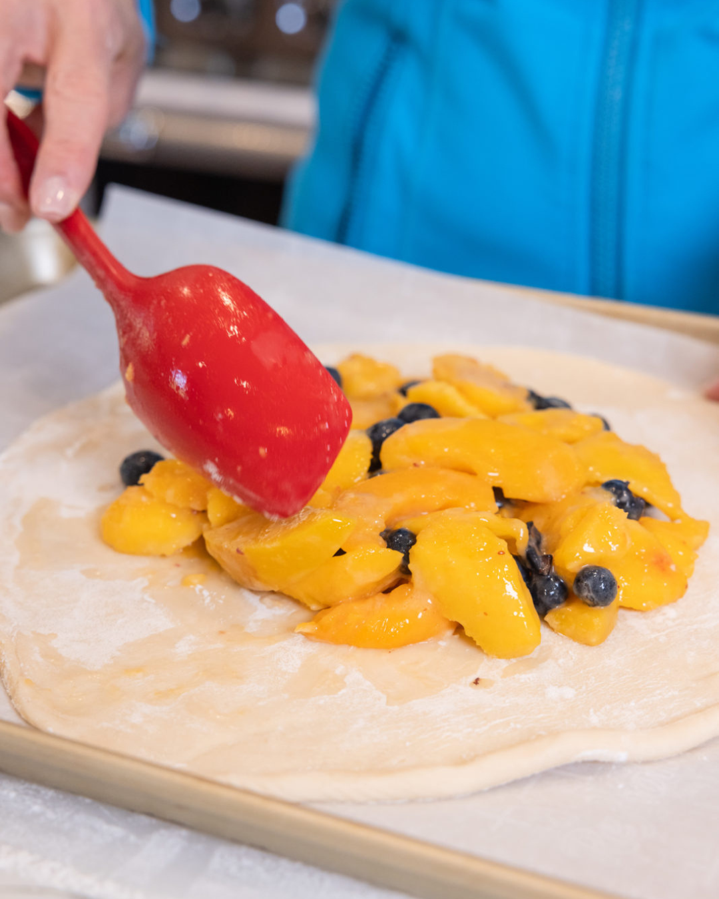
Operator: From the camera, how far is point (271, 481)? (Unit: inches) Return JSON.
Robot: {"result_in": 16.1}
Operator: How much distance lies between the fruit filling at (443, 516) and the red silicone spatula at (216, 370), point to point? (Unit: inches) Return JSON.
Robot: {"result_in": 3.3}
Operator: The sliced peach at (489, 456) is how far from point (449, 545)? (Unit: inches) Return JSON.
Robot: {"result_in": 1.8}
